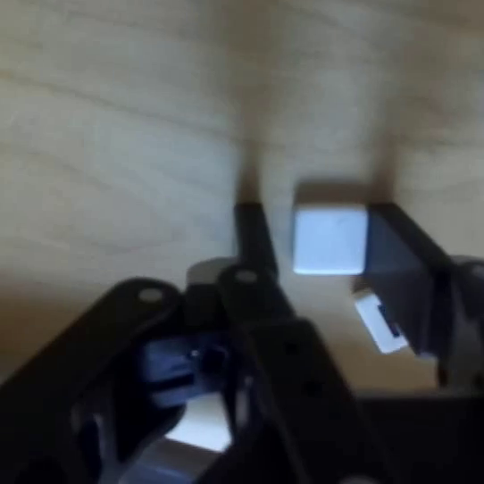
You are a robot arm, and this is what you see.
> For a two-finger grasp, how wide is the blank white block (centimetres)? Return JSON.
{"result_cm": 1.8}
> The blank white block is how far from the camera (centimetres)? Return JSON.
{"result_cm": 16.8}
